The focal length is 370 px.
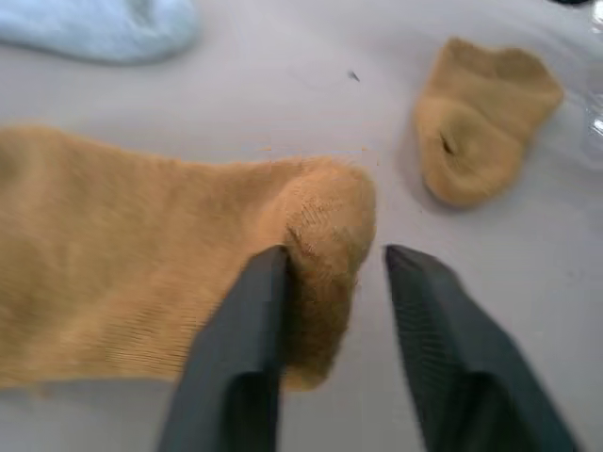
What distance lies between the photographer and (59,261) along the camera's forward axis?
4.19 inches

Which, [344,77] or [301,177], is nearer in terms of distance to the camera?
[301,177]

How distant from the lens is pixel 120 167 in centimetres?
12.4

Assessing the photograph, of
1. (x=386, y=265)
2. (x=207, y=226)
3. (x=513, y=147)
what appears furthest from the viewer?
(x=513, y=147)

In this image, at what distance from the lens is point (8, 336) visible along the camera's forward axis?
96 millimetres

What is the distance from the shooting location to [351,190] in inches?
3.74

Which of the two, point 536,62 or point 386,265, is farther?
point 536,62

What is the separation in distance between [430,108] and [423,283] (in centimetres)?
15.8

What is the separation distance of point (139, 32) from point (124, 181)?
0.109 m

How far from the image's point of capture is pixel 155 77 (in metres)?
0.185

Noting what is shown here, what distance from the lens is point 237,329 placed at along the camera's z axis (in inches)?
2.49

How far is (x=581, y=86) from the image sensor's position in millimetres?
282

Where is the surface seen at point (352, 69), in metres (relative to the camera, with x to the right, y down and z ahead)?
(0.032, -0.098, 0.230)

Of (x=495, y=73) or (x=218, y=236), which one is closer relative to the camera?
(x=218, y=236)

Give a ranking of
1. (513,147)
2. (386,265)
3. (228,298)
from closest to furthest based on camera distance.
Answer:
(228,298) → (386,265) → (513,147)

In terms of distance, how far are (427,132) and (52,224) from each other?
0.168 m

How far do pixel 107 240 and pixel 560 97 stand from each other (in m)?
0.284

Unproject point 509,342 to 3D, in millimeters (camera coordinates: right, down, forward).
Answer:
(35, 20, 62)

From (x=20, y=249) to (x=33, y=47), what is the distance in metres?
0.124

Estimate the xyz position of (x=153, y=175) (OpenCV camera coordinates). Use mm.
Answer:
(-49, -17, 122)

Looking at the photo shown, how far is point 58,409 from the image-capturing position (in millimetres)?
105

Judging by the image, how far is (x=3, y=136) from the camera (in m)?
0.126
